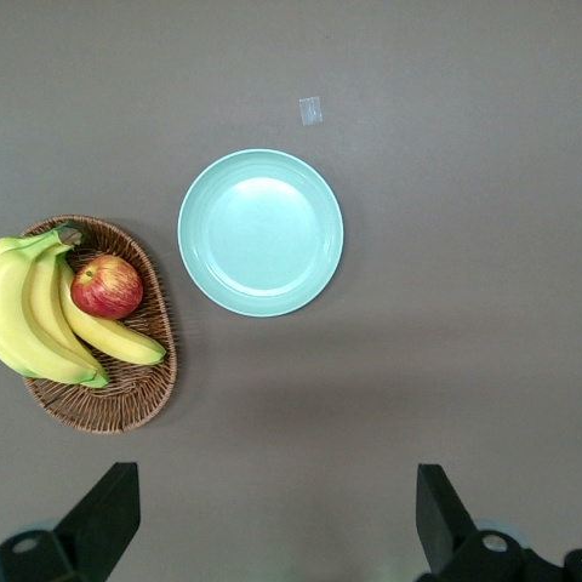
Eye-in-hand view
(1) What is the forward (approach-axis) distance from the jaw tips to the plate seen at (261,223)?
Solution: 42.3 cm from the fingertips.
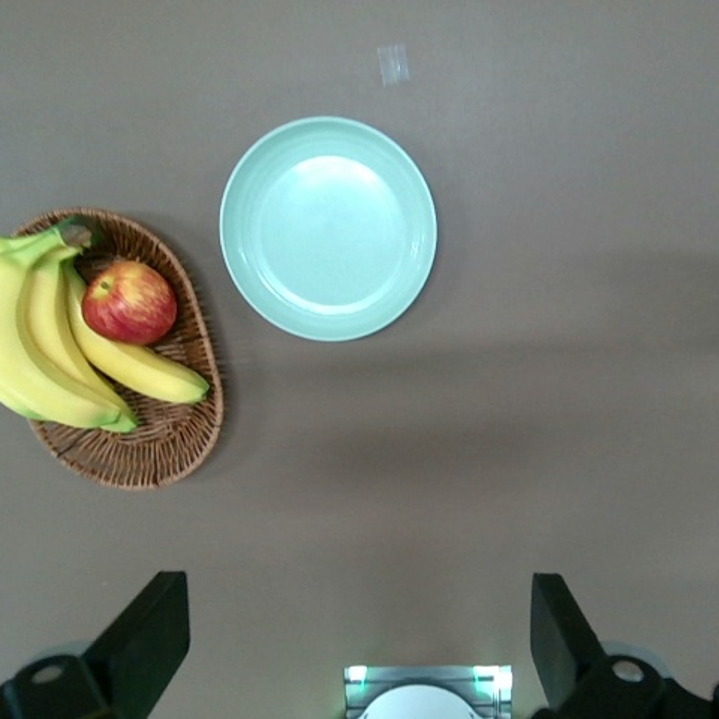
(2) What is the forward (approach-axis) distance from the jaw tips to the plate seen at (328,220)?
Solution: 39.3 cm from the fingertips.
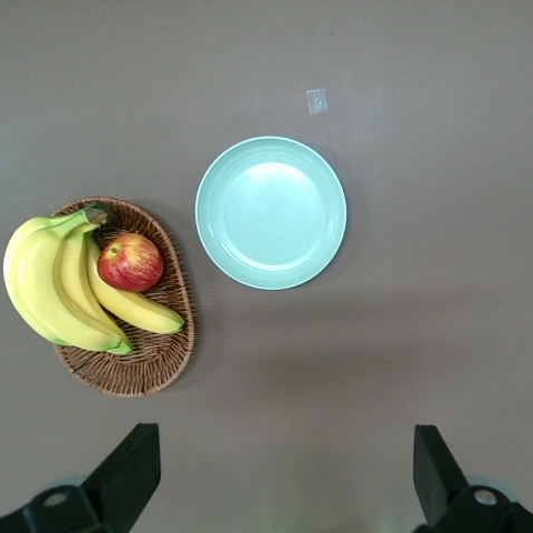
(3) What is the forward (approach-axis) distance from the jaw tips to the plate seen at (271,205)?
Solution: 42.4 cm from the fingertips.
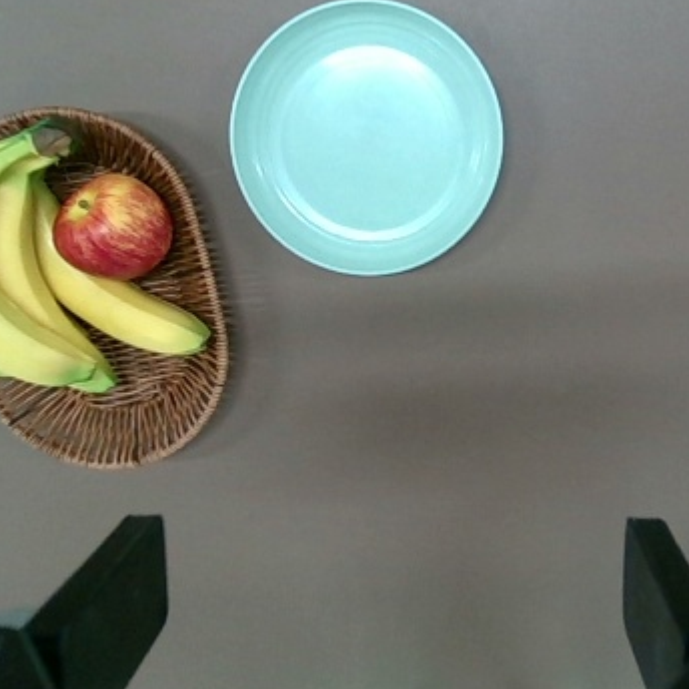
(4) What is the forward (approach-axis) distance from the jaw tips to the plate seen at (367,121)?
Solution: 42.3 cm from the fingertips.
